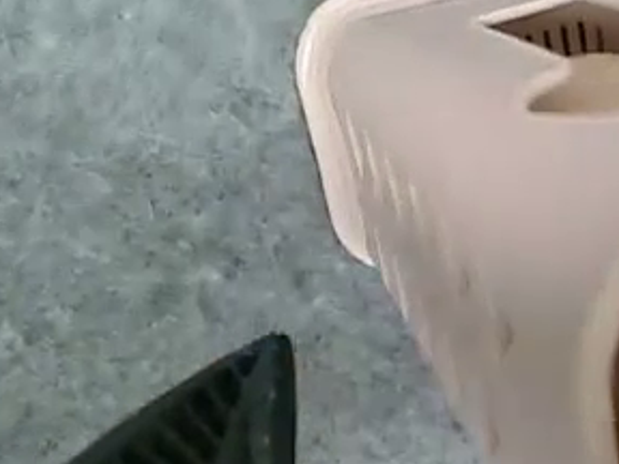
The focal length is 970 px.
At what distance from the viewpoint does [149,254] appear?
0.791 feet

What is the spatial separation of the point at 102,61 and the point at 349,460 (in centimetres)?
12.9

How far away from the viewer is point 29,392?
247 mm

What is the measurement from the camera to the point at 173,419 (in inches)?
4.55

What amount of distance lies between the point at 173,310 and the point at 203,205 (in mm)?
29

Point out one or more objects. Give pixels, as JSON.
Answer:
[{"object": "basket", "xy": [521, 132]}]

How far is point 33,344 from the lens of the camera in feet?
0.796

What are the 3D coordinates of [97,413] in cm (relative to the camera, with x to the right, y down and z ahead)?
(-5.4, 4.6, 25.3)

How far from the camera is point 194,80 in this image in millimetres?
229

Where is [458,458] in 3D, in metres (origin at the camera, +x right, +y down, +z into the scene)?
(0.043, 0.065, 0.283)

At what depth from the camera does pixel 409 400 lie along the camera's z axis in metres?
0.273

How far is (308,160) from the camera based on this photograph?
242 mm

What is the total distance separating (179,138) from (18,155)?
0.037 m

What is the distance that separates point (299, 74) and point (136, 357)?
83mm

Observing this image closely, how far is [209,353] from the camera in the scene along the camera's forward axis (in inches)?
10.02
